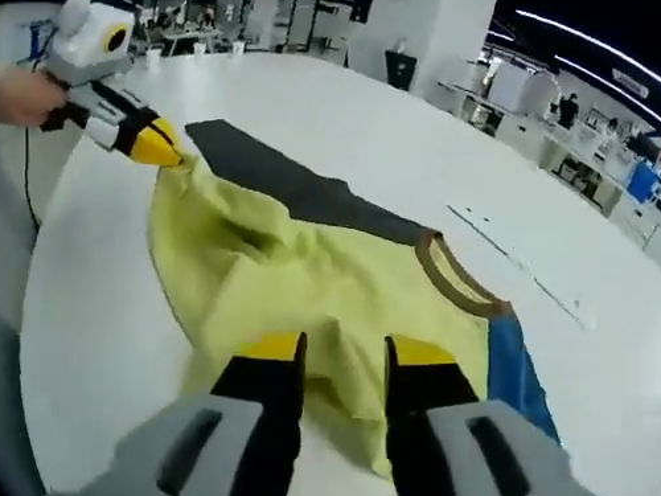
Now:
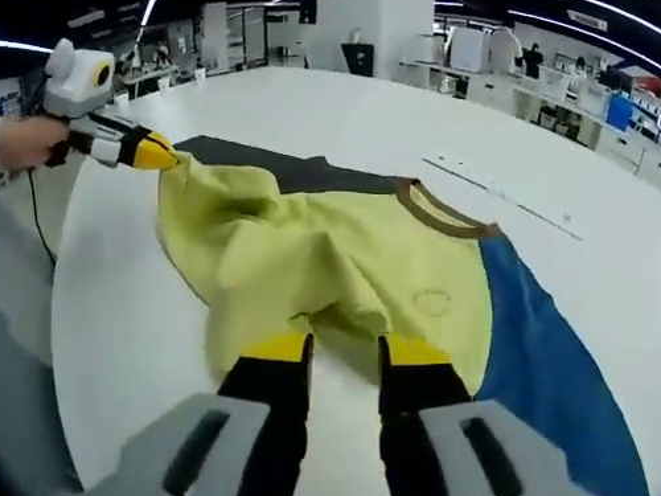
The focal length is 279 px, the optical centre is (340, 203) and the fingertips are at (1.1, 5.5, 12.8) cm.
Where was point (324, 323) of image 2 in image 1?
[314, 393]
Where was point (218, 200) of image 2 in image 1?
[220, 220]
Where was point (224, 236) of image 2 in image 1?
[220, 265]
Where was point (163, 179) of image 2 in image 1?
[162, 176]
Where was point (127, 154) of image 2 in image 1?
[125, 140]
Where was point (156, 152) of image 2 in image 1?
[158, 146]
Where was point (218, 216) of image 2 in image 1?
[220, 233]
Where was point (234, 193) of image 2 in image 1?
[238, 219]
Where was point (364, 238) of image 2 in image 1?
[370, 295]
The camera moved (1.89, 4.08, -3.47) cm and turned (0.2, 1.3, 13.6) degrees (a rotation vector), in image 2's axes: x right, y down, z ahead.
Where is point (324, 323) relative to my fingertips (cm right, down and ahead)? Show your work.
In image 1: (314, 393)
Lens distortion: too large to triangulate
Estimated depth ≈ 19.6 cm
Right of the camera ≈ -1.2 cm
Down from the camera ≈ 9.1 cm
From the fingertips = (right, down, depth) - fingertips = (-1.2, 9.1, 19.6) - (1.1, 5.5, 12.8) = (-2.3, 3.6, 6.8) cm
Between the fingers? no
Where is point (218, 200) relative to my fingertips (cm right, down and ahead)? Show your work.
In image 1: (220, 220)
Lens distortion: small
Corrected for the turn = (220, 220) rotated by (-0.2, -1.3, -13.6) degrees = (220, 250)
Shift in y = 250 - 200 = 50 px
Pixels from centre = 250 - 203 = 47 px
Depth = (focal length * move down - pixels from centre * move ahead) / shift = (279 * 4.08 - 47 * (-3.47)) / 50 = (1138.32 - (-163.09)) / 50 = 1301.41 / 50 = 26.0 cm
Right of the camera ≈ -12.2 cm
Down from the camera ≈ -0.3 cm
From the fingertips = (right, down, depth) - fingertips = (-12.2, -0.3, 26.0) - (1.1, 5.5, 12.8) = (-13.3, -5.8, 13.2) cm
Between the fingers? no
